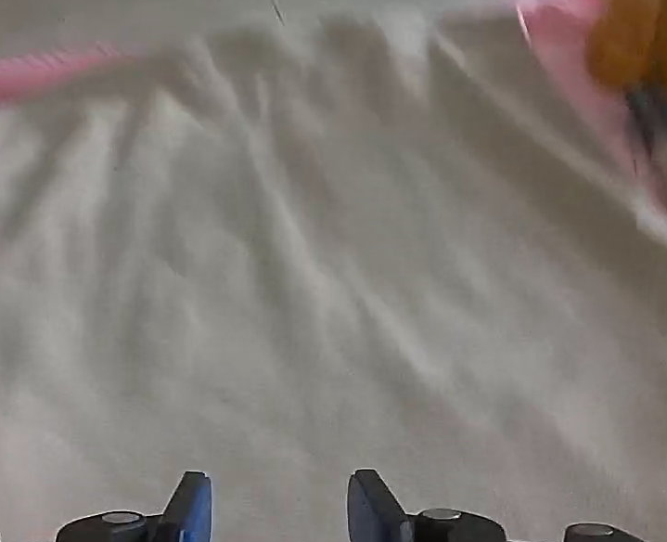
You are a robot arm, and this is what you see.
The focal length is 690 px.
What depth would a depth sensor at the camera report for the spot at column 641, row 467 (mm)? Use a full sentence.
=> The z-distance from the camera to the spot at column 641, row 467 is 303mm.
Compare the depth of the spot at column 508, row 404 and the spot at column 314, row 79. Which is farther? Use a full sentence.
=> In terms of distance to the camera, between the spot at column 508, row 404 and the spot at column 314, row 79 the larger belongs to the spot at column 314, row 79.
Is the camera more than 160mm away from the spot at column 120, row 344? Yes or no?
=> Yes
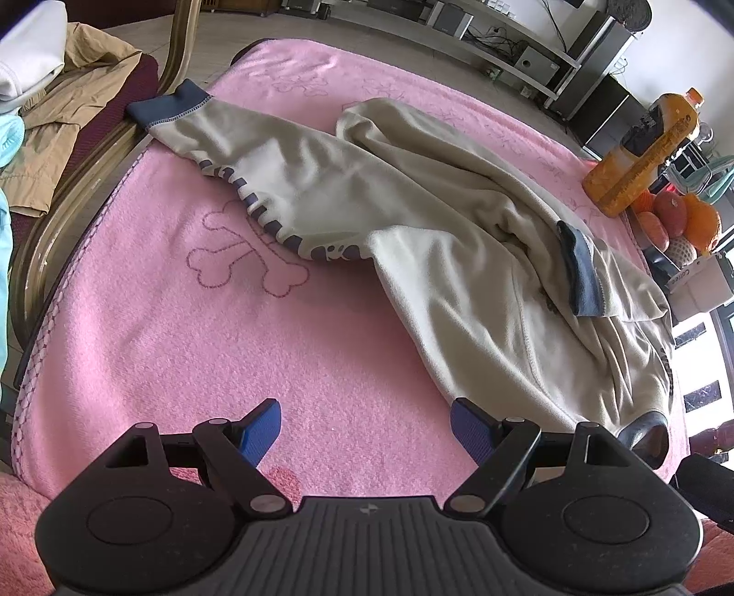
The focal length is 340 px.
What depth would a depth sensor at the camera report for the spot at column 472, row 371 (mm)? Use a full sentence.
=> The z-distance from the camera to the spot at column 472, row 371 is 215mm.
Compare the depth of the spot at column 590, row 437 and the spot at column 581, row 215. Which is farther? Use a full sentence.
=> In terms of distance to the camera, between the spot at column 590, row 437 and the spot at column 581, row 215 the larger belongs to the spot at column 581, row 215.
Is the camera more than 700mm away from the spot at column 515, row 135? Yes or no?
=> No
